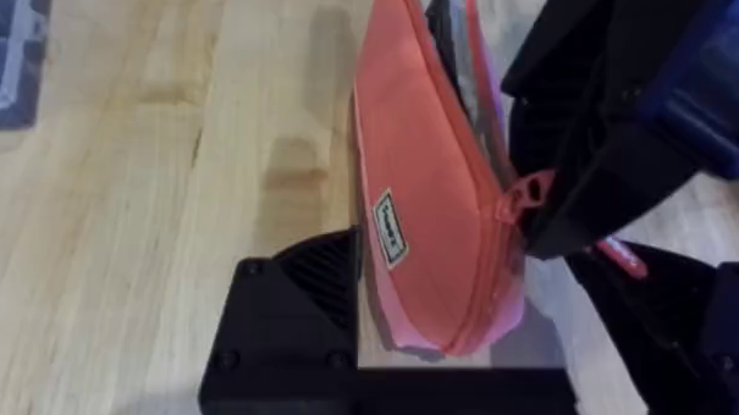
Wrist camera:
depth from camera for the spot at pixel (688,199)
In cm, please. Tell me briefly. Roughly 33.4 centimeters from the viewpoint.
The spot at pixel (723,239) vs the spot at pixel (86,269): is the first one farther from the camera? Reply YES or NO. YES
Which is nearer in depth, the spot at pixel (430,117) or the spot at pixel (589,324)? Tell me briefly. The spot at pixel (430,117), it seems.
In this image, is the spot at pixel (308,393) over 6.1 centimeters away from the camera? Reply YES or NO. YES
